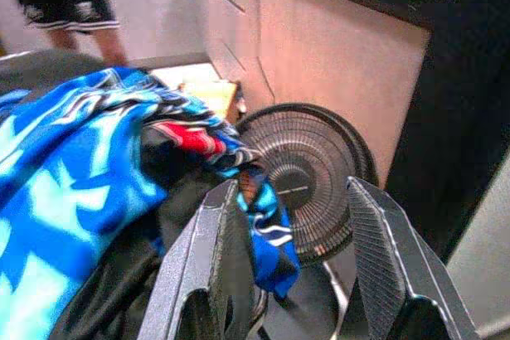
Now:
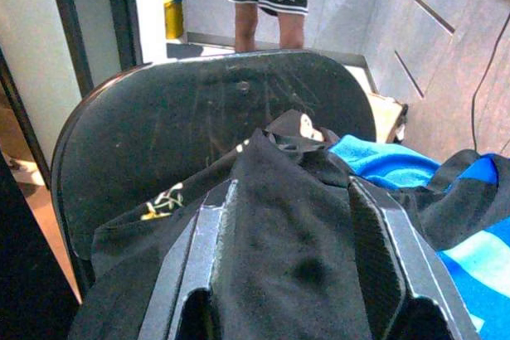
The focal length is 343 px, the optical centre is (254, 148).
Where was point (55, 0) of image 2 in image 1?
out of view
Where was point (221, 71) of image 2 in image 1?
out of view
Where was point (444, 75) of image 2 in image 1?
[250, 48]
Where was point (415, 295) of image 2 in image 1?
on the gripper
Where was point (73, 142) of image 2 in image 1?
out of view
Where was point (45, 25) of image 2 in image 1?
out of view
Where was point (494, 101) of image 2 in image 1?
[278, 56]
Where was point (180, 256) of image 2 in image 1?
on the gripper
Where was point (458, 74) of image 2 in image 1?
[256, 43]
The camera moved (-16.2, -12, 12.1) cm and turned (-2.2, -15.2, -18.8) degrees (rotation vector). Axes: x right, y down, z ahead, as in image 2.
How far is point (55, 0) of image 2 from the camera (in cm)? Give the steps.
In image 1: out of view, so can't triangulate
Estimated depth ≈ 68.4 cm
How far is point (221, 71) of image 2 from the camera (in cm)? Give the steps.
In image 1: out of view, so can't triangulate
Estimated depth ≈ 40.2 cm
